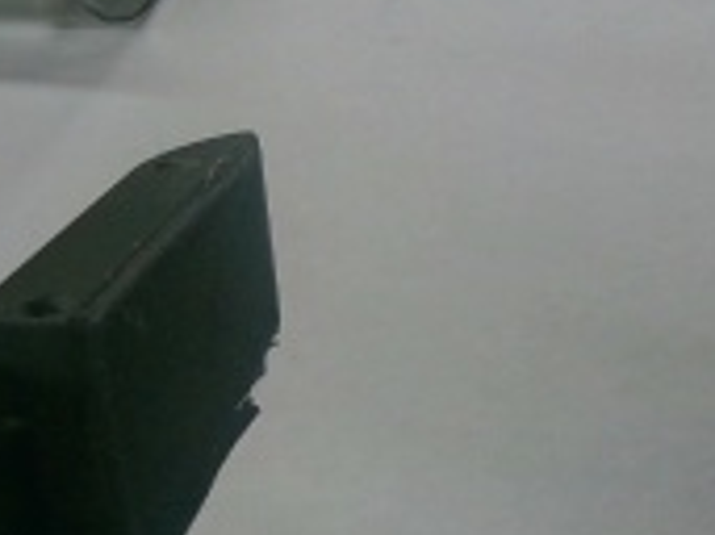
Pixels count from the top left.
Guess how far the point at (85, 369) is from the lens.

The point at (85, 369) appears at a camera distance of 2.8 in.

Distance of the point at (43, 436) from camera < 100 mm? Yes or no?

yes

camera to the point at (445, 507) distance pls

From the lens, the point at (445, 507) is about 6.0 in away.

